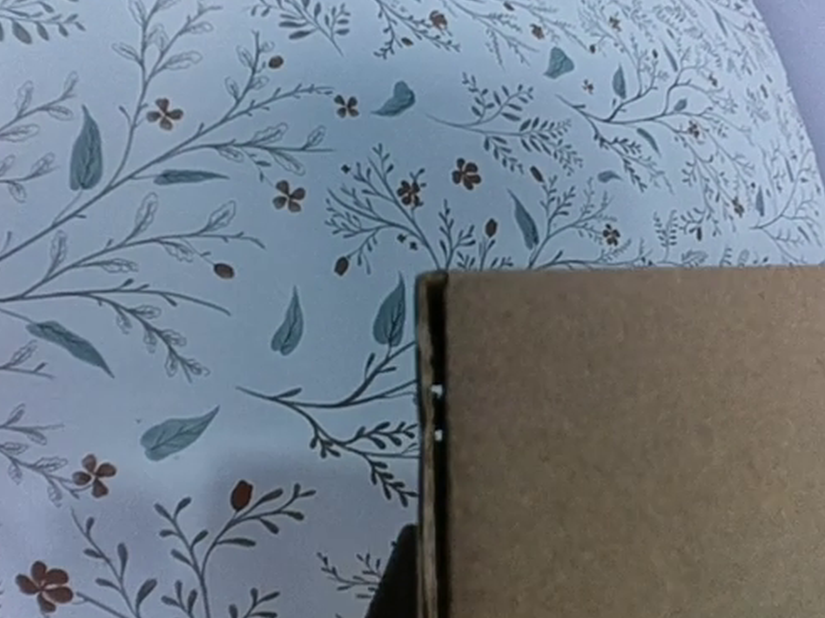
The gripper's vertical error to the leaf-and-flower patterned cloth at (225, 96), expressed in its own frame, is 0.054 metres up.
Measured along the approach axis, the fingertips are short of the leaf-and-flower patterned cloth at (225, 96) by 0.170 metres.
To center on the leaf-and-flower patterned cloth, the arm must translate left.
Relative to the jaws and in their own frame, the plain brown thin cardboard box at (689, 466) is 0.025 metres right, 0.045 metres up and 0.023 metres back.
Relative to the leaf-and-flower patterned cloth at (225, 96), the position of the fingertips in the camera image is lower.
